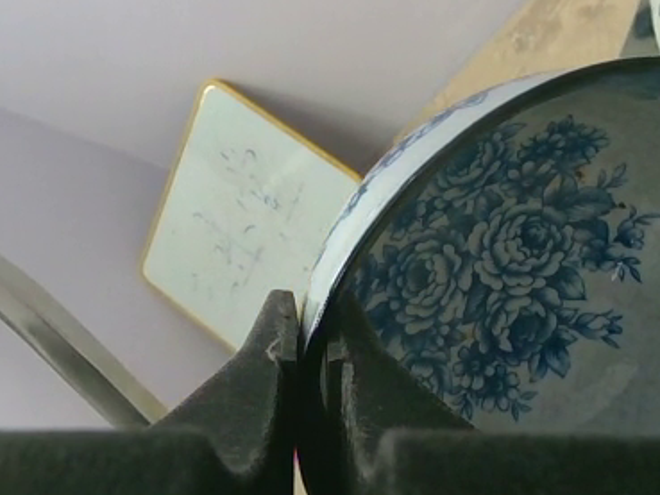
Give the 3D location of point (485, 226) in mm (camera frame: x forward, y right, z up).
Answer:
(154, 34, 5)

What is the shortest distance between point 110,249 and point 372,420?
849mm

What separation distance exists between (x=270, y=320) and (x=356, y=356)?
0.024 meters

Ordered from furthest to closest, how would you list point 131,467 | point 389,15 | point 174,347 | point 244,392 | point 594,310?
point 174,347 > point 389,15 > point 594,310 > point 244,392 > point 131,467

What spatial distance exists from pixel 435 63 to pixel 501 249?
0.479 metres

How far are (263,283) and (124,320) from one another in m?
0.195

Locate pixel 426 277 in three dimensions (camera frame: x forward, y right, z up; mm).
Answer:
(152, 21, -6)

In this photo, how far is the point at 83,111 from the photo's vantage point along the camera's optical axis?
0.836 metres

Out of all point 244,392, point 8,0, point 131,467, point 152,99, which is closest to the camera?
point 131,467

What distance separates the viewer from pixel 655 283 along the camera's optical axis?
0.538 ft

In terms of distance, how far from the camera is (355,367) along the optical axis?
0.100m

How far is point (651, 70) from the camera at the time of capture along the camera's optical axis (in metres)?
0.132

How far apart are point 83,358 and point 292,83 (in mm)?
516

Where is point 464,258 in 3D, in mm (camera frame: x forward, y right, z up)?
(155, 29, -2)

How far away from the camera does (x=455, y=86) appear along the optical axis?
1.947 ft

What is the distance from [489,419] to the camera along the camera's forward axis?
165 mm

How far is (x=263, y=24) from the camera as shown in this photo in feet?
2.013

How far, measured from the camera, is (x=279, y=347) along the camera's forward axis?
10.8cm

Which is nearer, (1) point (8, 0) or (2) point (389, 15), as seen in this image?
(2) point (389, 15)

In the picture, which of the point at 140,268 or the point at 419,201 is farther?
the point at 140,268

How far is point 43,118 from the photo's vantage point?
0.873 meters

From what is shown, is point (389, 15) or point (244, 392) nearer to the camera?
point (244, 392)

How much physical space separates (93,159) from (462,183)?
83.6 cm
